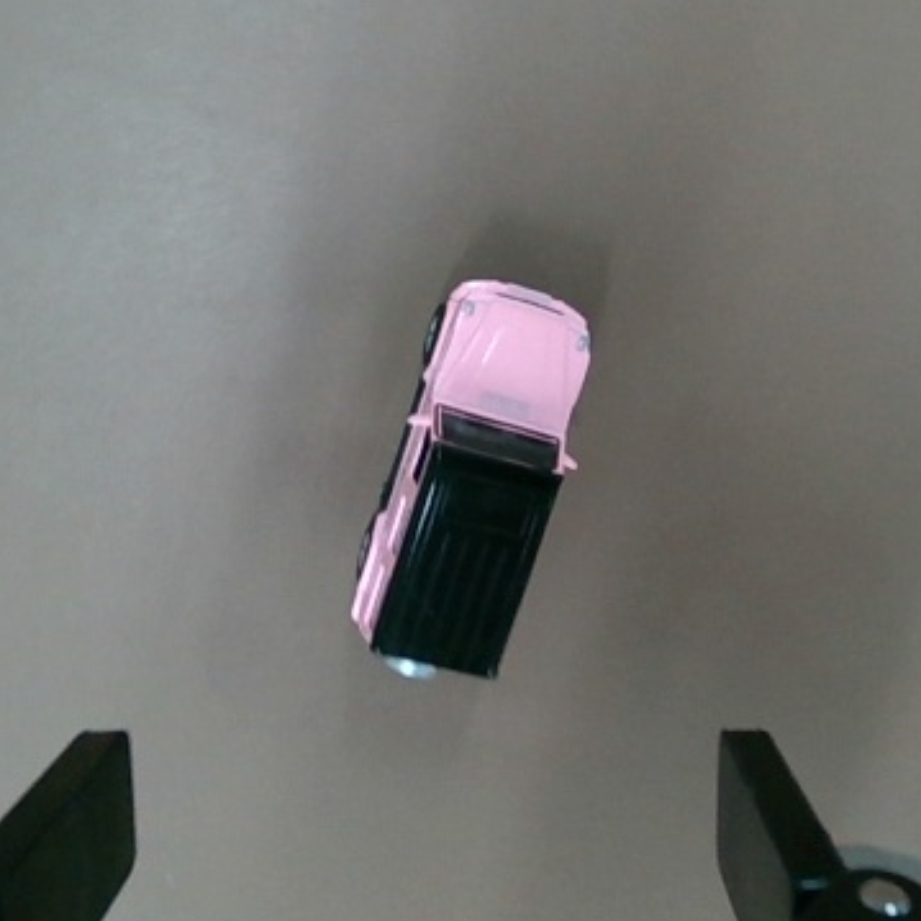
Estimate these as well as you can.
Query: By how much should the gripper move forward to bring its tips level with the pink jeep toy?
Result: Looks like 0.147 m.
